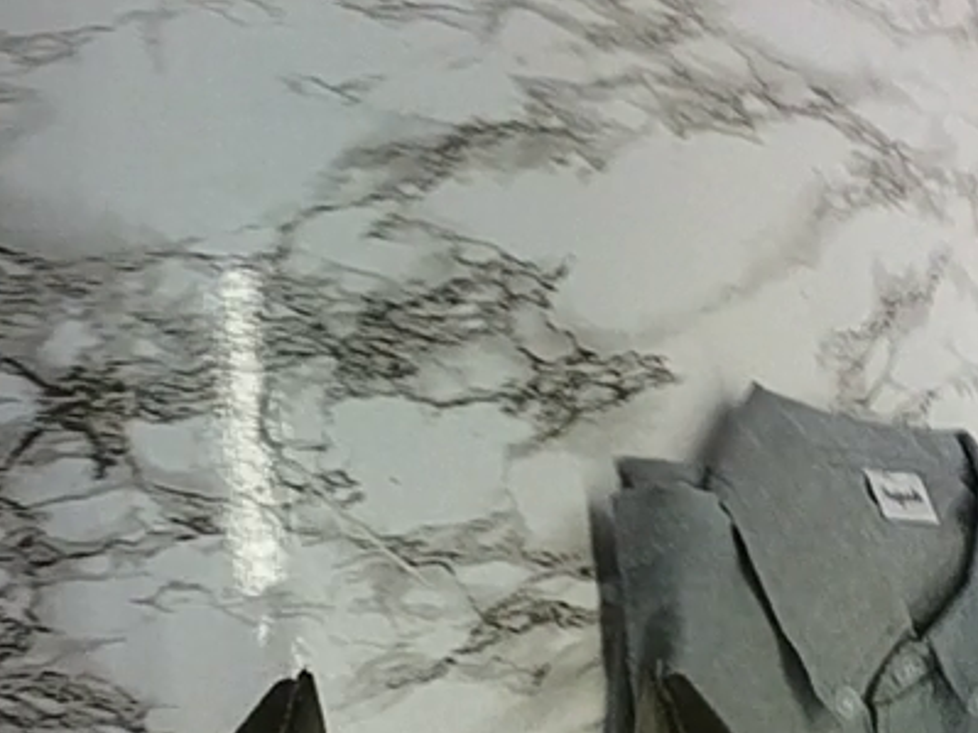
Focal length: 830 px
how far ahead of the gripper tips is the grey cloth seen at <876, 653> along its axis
About 0.106 metres

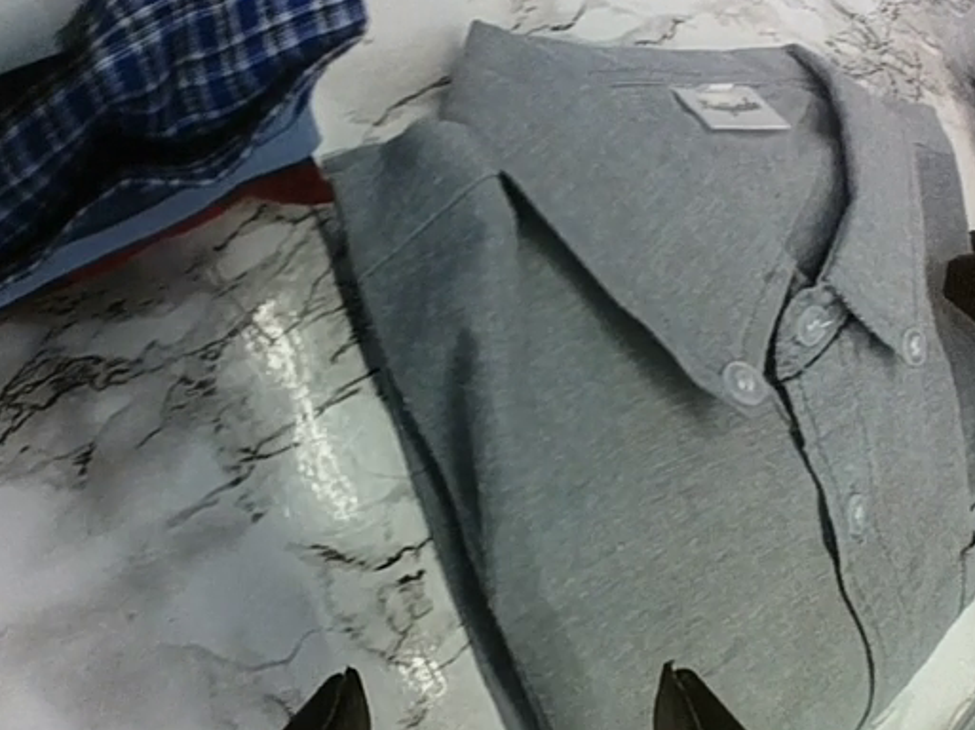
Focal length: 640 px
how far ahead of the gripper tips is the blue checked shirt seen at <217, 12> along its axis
About 0.023 metres

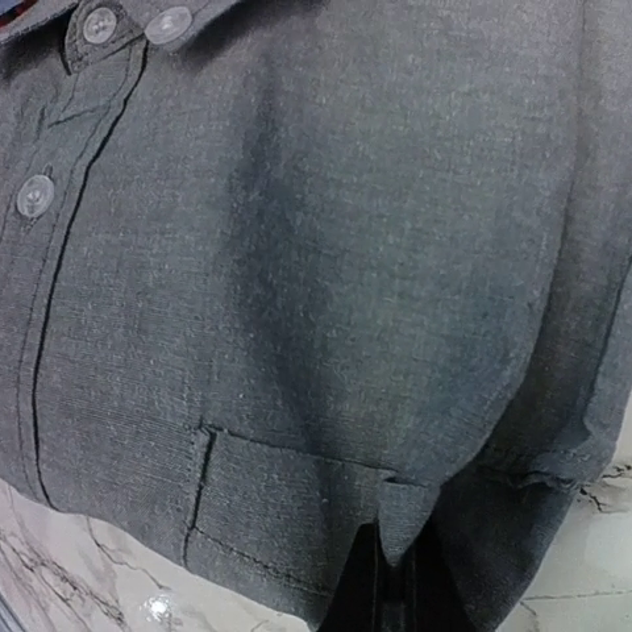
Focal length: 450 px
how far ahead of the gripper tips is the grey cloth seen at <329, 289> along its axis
About 0.031 metres

